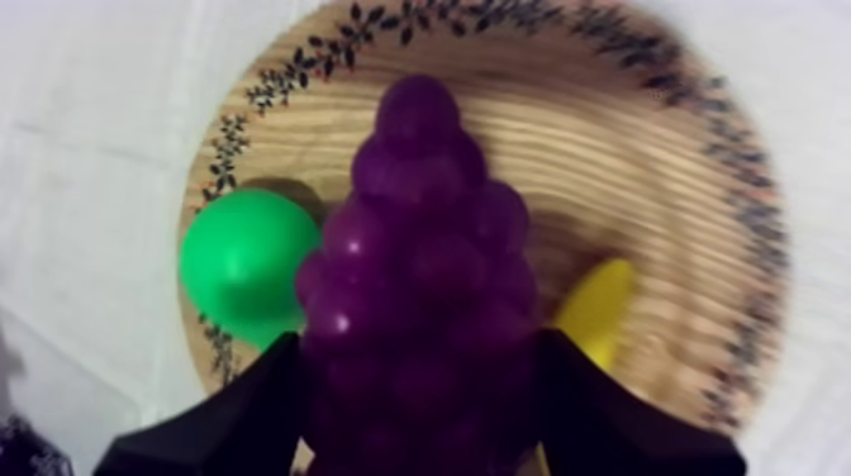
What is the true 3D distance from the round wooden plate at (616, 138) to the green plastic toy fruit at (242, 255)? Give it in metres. about 0.159 m
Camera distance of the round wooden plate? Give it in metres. about 0.194 m
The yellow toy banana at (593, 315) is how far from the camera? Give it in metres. about 0.186 m
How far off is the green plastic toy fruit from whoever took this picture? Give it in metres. about 0.183 m
